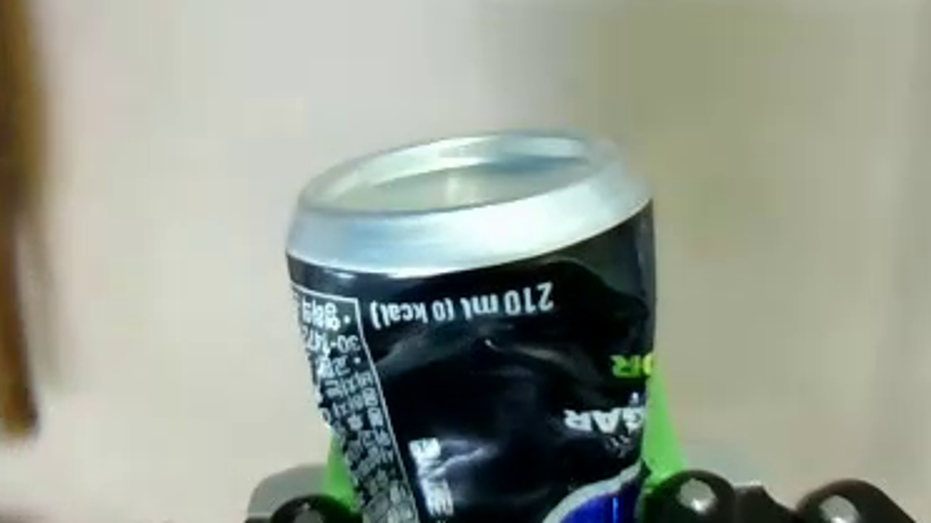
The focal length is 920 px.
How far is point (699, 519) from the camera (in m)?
0.100
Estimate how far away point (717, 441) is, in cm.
26.3
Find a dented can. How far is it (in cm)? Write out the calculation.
Location: (481, 379)
Opposite edges: (332, 439), (648, 404)
Size in pixels = √((648 − 332)² + (439 − 404)²) = 318 px
Real size ≈ 4.0 cm
Depth = focal length × real size / size in pixels = 920 × 4.0 / 318 = 11.6 cm
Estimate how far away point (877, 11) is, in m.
0.215
